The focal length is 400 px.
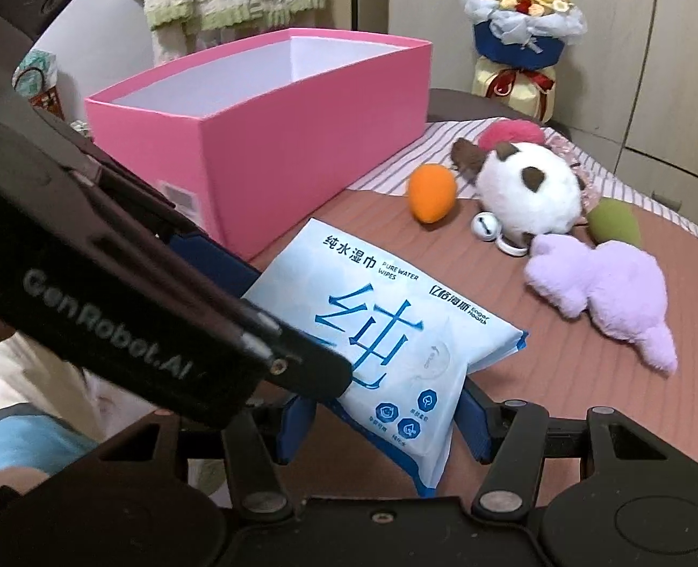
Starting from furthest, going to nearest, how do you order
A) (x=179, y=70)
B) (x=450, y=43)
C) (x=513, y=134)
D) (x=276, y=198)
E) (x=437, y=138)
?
1. (x=450, y=43)
2. (x=437, y=138)
3. (x=179, y=70)
4. (x=513, y=134)
5. (x=276, y=198)

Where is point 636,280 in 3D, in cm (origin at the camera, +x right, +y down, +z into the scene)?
(17.4, -0.3, 19.8)

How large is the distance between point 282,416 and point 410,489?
0.088m

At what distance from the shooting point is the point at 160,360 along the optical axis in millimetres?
65

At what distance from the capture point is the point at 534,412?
90mm

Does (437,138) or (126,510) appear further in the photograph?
(437,138)

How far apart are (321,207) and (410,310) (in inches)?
7.75

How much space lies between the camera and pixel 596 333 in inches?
8.59

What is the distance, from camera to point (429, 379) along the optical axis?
0.423ft

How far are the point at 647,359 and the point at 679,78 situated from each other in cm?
94.8

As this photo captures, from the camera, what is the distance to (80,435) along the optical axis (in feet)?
1.683

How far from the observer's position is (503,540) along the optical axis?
4.5 centimetres

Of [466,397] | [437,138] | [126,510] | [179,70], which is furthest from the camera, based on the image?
[437,138]

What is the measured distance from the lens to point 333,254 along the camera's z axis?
171mm

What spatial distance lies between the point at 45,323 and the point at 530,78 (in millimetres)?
905

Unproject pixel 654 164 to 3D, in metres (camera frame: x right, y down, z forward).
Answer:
(0.812, -0.332, 0.811)

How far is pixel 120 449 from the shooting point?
0.069 metres

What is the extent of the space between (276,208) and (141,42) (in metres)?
1.584

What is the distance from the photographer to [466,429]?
0.378ft

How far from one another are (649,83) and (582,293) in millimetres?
921

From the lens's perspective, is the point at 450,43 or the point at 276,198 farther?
the point at 450,43

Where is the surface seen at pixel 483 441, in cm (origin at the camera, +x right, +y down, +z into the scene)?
(3.7, 4.4, 10.0)
